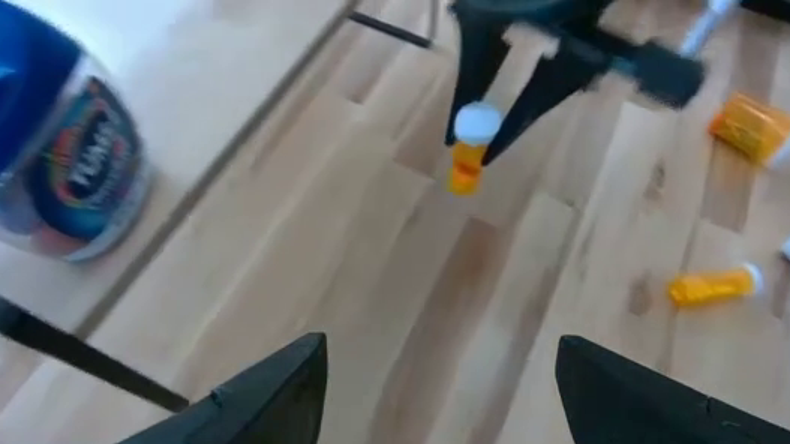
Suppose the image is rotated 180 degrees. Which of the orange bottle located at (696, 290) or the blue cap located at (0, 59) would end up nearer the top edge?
the orange bottle

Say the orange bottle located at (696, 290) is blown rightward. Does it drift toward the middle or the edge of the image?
the edge

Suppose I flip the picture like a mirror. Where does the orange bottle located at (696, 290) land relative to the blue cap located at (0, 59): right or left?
left

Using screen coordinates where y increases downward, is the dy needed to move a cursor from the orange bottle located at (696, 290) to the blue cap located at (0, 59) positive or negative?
negative

